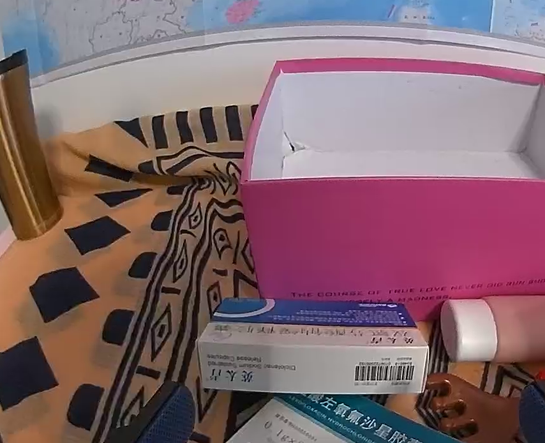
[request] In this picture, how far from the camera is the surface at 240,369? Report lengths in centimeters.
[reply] 16.9 cm.
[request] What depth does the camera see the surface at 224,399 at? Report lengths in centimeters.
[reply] 19.8 cm.
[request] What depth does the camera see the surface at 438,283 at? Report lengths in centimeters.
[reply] 20.3 cm.
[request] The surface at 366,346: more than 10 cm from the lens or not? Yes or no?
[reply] Yes.
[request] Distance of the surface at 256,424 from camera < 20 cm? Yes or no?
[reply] Yes.
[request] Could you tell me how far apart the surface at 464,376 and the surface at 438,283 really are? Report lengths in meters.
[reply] 0.055 m.
